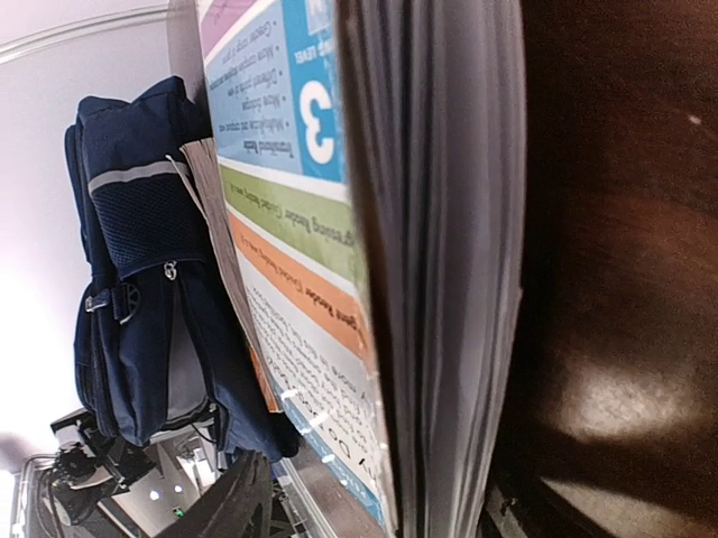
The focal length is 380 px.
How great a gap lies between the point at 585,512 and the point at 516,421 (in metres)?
0.029

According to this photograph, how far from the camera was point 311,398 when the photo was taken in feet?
0.421

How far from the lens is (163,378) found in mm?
309

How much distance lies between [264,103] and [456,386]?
0.074m

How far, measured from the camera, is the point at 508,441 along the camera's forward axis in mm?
84

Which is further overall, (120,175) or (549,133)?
(120,175)

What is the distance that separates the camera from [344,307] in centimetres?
8.0

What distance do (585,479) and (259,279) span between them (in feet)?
0.399

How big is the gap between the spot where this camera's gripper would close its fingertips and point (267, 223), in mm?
76

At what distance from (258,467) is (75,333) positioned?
32.8cm

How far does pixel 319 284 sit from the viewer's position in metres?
0.088

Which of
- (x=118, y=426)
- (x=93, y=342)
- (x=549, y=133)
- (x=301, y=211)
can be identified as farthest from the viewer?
(x=118, y=426)

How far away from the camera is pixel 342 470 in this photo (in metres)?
0.129

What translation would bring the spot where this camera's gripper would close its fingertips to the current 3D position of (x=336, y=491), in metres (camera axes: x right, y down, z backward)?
(-0.027, 0.140, -0.198)

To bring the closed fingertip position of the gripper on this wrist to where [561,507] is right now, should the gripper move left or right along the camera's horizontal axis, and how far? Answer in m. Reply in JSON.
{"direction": "right", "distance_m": 0.046}

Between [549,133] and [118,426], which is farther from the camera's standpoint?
[118,426]

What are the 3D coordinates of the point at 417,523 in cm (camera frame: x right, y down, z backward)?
(1.2, 5.6, -6.9)

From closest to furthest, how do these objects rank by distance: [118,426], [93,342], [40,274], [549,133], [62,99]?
1. [549,133]
2. [93,342]
3. [118,426]
4. [62,99]
5. [40,274]

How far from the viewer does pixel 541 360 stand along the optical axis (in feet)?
0.228

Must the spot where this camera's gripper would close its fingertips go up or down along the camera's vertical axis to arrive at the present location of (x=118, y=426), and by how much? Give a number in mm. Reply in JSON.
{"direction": "down", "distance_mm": 110}

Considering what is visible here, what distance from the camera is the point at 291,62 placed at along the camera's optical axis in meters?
0.065

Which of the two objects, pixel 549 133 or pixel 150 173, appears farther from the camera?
pixel 150 173

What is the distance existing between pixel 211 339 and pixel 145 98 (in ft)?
0.758

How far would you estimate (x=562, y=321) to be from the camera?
63 mm

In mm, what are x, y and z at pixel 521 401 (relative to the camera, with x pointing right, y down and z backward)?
(35, 30, -77)

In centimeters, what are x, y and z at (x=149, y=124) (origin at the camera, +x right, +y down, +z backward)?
(-18.2, -12.0, -27.2)

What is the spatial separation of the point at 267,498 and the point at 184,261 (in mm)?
236
